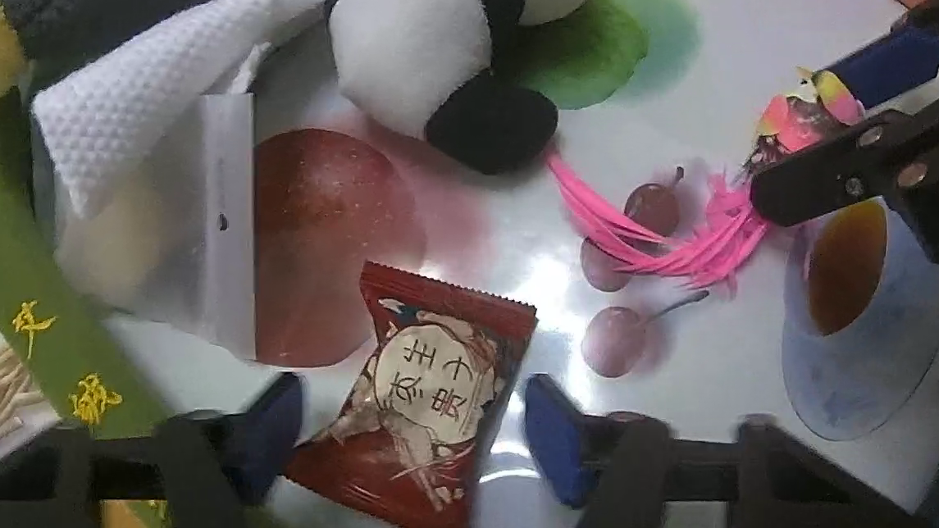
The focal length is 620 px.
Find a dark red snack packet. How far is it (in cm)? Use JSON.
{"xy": [396, 456], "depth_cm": 14.9}
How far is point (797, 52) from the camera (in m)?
0.196
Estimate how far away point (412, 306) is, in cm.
16.3
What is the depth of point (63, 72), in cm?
19.8
